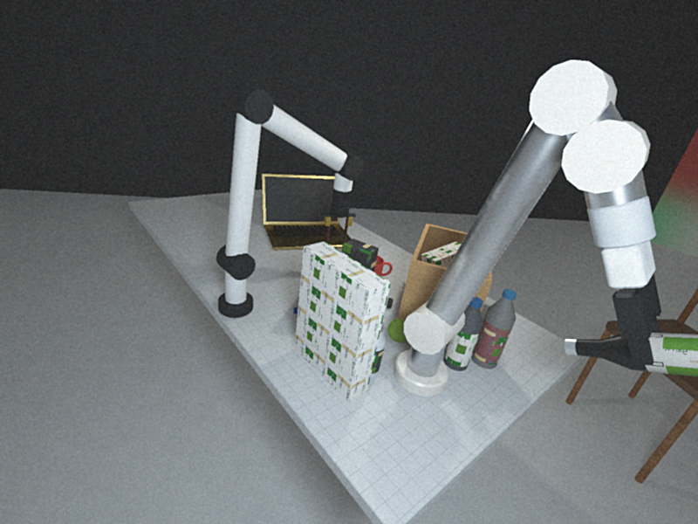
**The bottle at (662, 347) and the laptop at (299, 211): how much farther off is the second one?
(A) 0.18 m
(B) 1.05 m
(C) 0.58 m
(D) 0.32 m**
(B)

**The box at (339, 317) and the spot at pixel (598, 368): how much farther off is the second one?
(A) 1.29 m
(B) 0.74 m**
(A)

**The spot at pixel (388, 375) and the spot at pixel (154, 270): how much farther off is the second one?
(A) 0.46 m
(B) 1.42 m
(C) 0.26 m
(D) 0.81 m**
(B)

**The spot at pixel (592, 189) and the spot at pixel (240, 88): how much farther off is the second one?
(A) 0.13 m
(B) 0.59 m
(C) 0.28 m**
(C)

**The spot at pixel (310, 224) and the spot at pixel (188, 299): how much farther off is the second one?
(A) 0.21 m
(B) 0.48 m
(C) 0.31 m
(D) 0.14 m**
(B)

